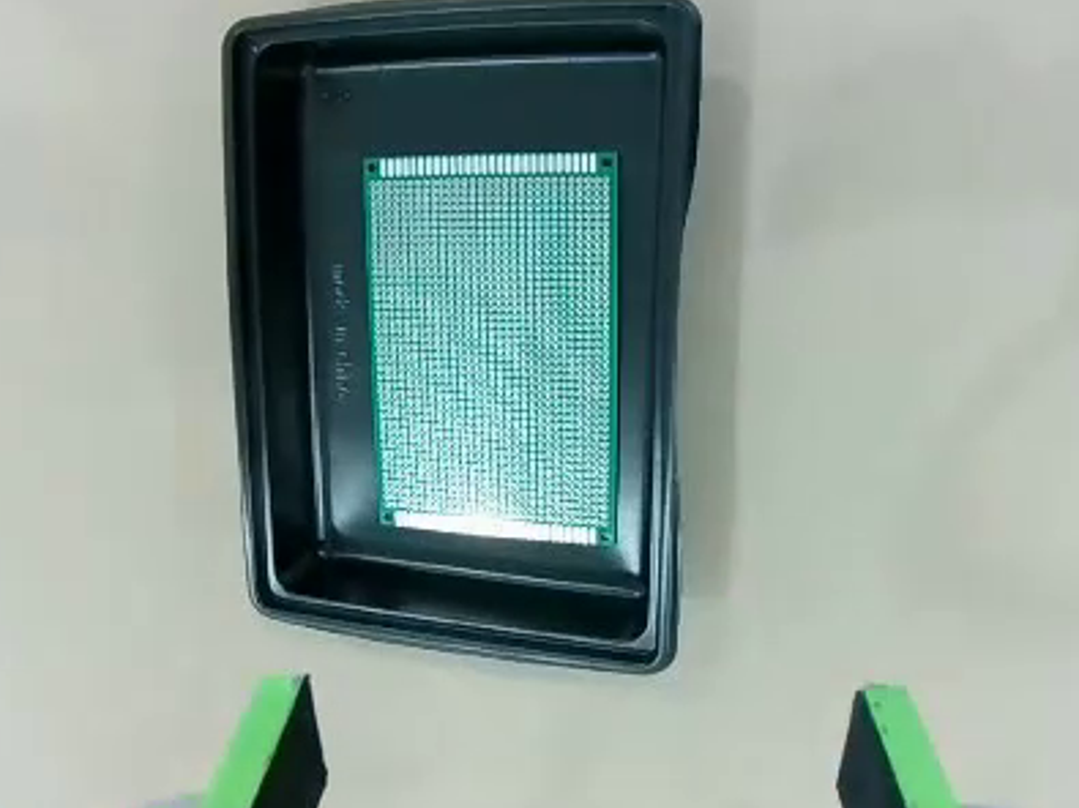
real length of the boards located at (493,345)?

~119 millimetres

